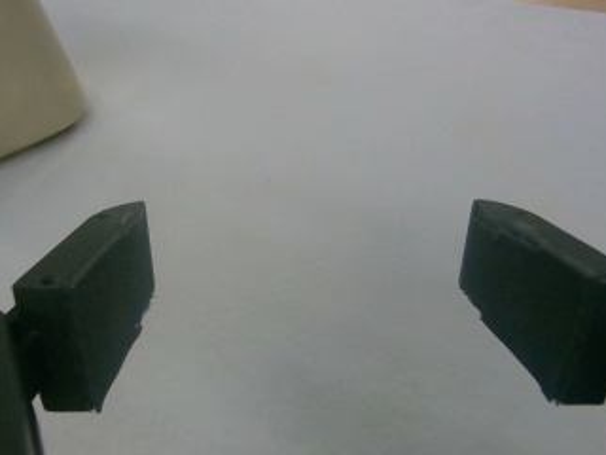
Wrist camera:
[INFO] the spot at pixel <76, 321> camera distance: 6.5 centimetres
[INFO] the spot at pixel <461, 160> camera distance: 22.5 centimetres
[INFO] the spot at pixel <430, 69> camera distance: 27.0 centimetres
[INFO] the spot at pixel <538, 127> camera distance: 24.0 centimetres
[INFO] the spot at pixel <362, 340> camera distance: 16.6 centimetres
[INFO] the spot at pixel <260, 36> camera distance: 29.2 centimetres
